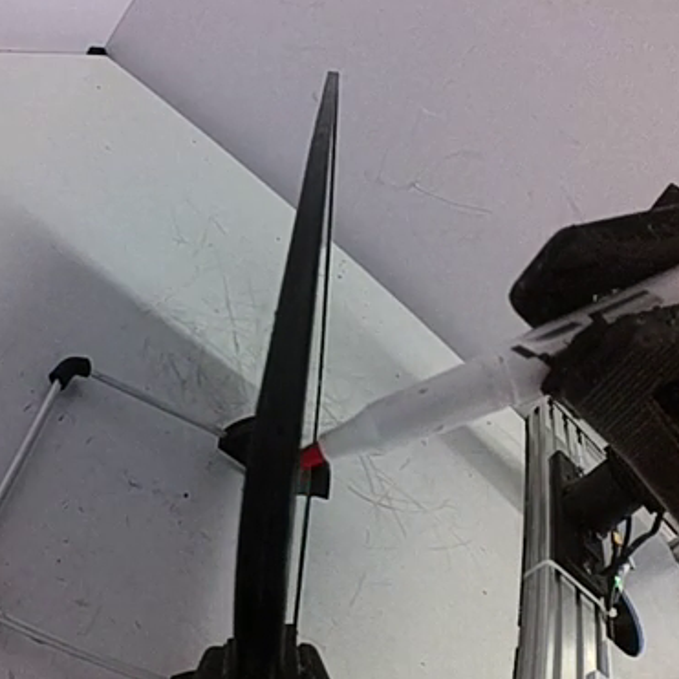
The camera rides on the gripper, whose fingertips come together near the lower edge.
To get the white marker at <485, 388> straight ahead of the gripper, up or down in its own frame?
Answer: up
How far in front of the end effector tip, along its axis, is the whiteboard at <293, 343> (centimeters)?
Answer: 1.9
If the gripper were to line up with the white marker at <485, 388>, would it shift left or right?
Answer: right
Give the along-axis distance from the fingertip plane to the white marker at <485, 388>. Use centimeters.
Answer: 1.2
